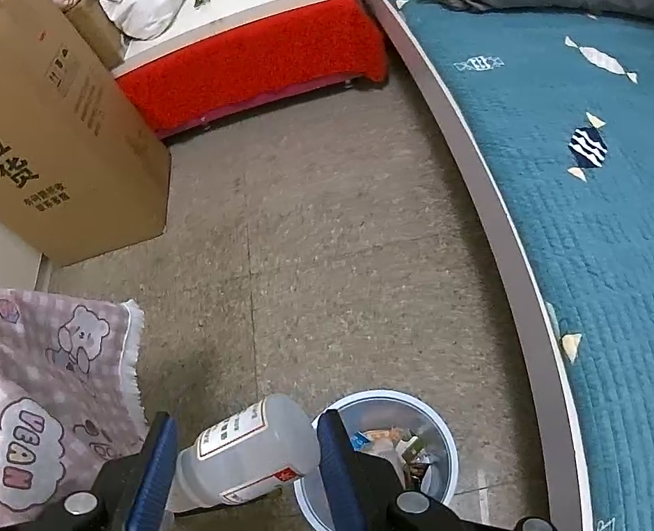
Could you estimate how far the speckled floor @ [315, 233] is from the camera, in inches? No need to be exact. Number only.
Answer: 44
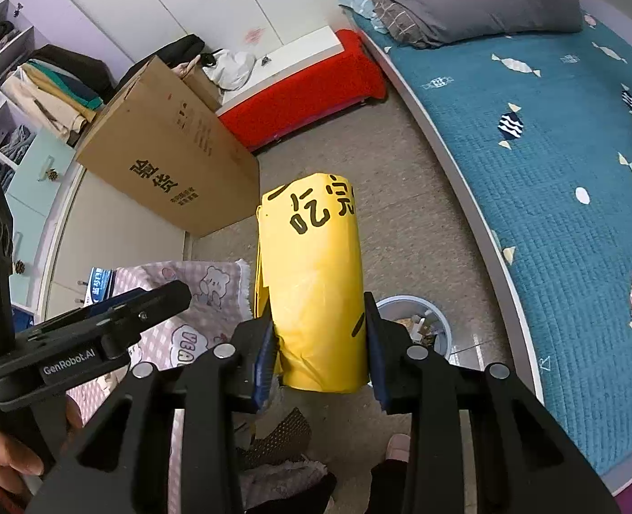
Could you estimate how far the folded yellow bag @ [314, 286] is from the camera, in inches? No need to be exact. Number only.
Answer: 4
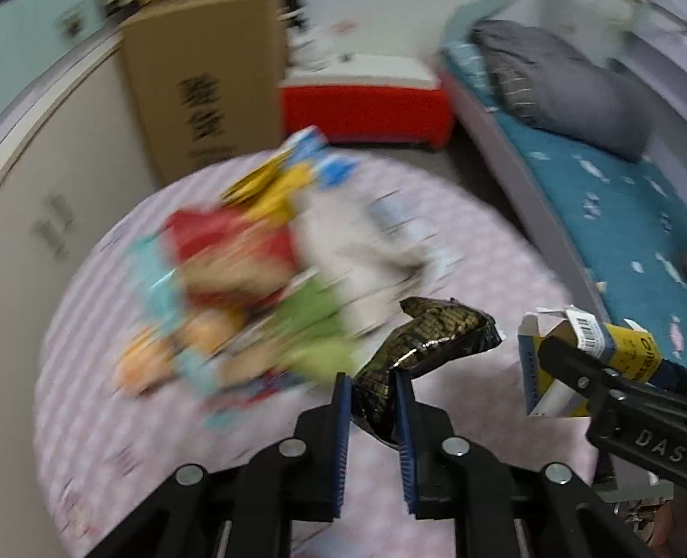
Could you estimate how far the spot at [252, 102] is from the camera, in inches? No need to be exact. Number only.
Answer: 35
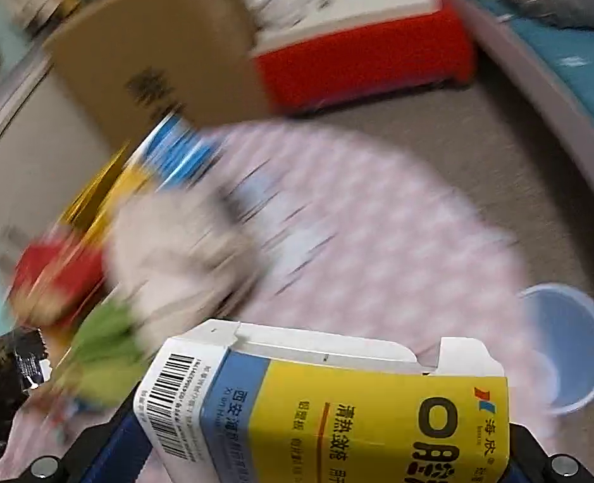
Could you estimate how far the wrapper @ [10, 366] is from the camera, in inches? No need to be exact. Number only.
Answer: 4
